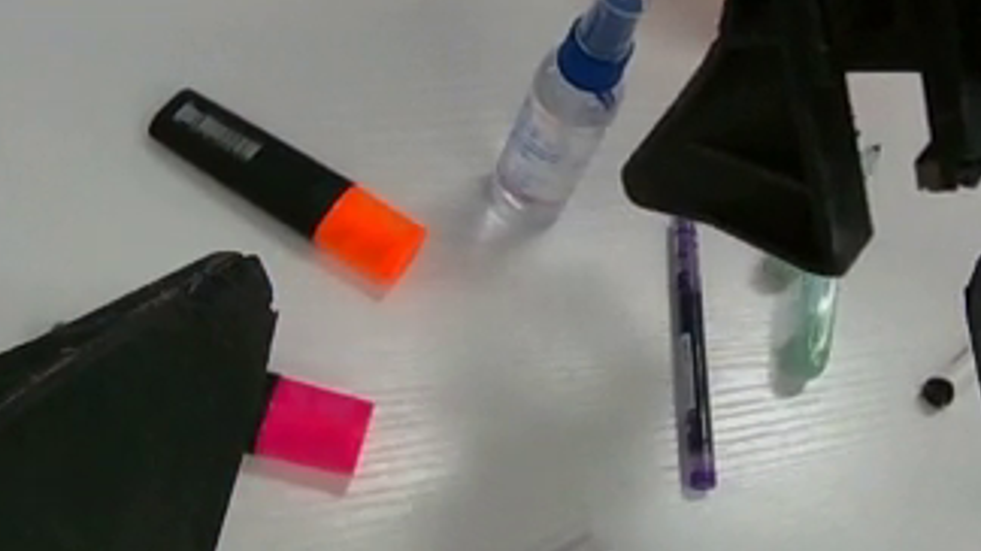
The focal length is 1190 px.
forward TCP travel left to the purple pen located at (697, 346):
0.141 metres
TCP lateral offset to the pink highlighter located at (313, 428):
0.105 metres left
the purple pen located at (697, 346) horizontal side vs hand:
right
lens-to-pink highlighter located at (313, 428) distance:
0.376 metres
